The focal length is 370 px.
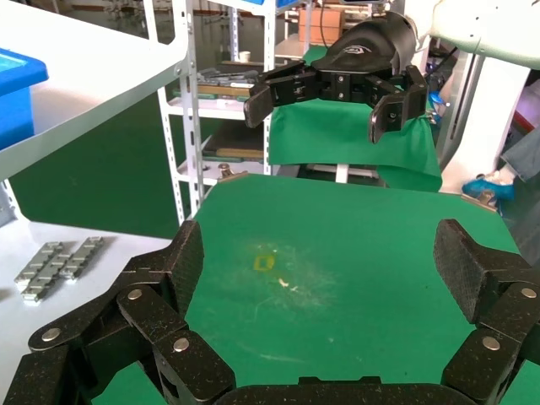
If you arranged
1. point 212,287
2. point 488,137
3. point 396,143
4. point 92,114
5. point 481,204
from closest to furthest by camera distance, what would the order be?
point 92,114 < point 212,287 < point 481,204 < point 396,143 < point 488,137

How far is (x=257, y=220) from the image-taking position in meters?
0.71

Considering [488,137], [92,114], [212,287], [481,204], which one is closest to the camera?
[92,114]

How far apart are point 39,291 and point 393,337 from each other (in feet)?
2.10

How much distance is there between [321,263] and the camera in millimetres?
618

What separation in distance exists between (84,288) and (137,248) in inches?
5.52

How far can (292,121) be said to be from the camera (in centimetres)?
146.4

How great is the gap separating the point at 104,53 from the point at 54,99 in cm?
13.0

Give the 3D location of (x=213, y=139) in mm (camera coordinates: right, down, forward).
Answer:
(-309, -351, 2081)

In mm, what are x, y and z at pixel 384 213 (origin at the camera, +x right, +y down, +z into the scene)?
(239, 22, 753)

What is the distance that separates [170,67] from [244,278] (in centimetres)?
35.0

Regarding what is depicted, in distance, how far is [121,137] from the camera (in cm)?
320.2

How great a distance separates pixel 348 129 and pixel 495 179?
131.0 centimetres

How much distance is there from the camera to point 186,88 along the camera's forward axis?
2.188ft

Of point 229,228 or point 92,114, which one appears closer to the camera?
point 92,114

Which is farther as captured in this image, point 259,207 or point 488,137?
point 488,137

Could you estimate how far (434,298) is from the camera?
558 millimetres

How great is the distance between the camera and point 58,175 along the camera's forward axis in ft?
8.71

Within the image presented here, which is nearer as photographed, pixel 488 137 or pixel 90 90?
pixel 90 90

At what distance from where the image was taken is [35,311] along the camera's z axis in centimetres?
68.7

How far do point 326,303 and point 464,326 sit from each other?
0.20 metres

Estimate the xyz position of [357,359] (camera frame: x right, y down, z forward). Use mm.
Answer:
(113, 203, 465)

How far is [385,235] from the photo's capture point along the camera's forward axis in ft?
2.25
